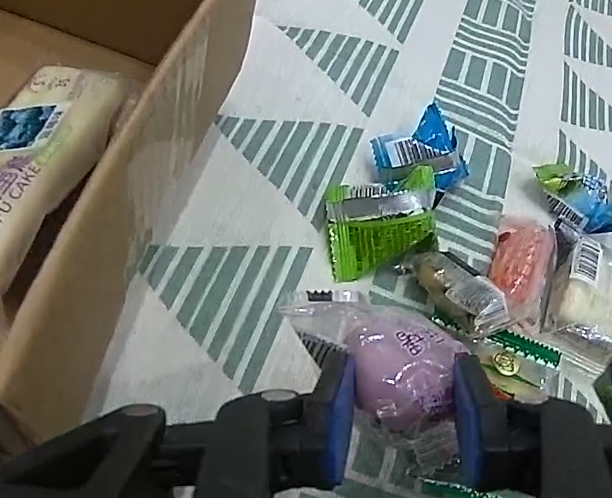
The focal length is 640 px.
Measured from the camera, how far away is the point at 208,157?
27.8 centimetres

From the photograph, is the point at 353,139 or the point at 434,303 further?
the point at 353,139

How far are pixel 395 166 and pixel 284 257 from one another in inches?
2.69

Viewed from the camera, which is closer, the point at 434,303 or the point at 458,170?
the point at 434,303

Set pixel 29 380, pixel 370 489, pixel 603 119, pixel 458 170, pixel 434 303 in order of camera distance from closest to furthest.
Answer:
pixel 29 380, pixel 370 489, pixel 434 303, pixel 458 170, pixel 603 119

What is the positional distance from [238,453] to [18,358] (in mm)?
56

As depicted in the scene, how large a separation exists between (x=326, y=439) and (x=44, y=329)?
0.216 feet

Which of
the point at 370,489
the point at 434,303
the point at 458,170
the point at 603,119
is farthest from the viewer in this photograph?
the point at 603,119

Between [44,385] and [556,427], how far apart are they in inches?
4.21

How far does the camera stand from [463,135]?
33.9 cm

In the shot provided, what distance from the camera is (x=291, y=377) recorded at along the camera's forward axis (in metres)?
0.23

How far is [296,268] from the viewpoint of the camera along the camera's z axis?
259 mm

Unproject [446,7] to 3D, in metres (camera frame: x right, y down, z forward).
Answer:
(0.094, -0.167, 0.410)

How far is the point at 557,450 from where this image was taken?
0.264ft

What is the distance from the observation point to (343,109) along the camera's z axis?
0.32 meters

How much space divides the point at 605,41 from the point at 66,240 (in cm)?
46.3

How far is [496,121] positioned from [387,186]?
4.20 inches

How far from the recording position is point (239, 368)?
0.23 m

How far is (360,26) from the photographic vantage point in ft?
1.19

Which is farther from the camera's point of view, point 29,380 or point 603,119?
point 603,119

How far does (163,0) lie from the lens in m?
0.25

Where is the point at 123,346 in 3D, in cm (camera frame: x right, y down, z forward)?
(-6.6, 3.5, 22.1)

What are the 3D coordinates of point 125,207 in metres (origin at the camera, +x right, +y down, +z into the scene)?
(-0.049, -0.011, 0.168)
